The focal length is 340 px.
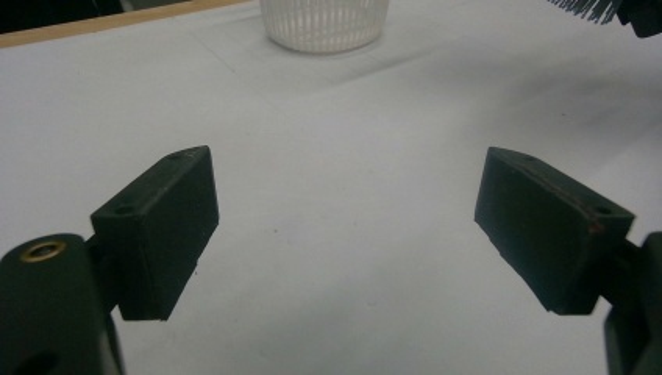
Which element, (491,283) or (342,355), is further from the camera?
(491,283)

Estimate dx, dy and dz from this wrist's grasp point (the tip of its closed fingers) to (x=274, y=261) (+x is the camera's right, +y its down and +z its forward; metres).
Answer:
(-0.033, 0.041, 0.061)

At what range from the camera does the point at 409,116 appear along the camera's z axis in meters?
0.261

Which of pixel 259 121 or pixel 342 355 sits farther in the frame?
pixel 259 121

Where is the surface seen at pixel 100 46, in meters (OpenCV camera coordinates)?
(-0.223, -0.137, 0.324)

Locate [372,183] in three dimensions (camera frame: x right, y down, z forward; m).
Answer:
(0.025, -0.003, 0.209)

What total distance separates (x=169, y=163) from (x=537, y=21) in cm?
48.6

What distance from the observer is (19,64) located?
293 millimetres

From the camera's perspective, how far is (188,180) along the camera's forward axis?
0.085m

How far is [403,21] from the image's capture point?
0.397 metres

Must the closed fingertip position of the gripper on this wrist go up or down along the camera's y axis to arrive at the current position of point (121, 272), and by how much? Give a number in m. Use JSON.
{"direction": "down", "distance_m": 0.022}

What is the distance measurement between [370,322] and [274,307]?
4.4 cm

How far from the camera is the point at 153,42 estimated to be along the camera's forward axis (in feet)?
1.090

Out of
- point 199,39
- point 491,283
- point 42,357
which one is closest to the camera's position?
point 42,357

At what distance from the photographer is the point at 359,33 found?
32.4 centimetres

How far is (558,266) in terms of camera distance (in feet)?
0.243

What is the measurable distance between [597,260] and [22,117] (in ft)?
1.086

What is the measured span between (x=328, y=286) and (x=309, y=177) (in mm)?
74

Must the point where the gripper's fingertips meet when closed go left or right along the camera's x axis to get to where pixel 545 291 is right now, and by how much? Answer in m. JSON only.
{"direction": "right", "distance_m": 0.045}

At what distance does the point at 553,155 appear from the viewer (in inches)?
9.28

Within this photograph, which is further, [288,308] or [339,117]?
[339,117]

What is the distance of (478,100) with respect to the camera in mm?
281

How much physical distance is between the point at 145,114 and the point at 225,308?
0.560 ft

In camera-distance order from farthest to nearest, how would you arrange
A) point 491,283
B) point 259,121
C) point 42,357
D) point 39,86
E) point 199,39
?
point 199,39 → point 39,86 → point 259,121 → point 491,283 → point 42,357

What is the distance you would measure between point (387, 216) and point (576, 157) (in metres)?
0.152

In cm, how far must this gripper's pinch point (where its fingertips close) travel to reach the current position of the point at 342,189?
9.7

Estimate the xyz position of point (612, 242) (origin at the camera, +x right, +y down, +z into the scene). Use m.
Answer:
(0.056, 0.011, 0.067)
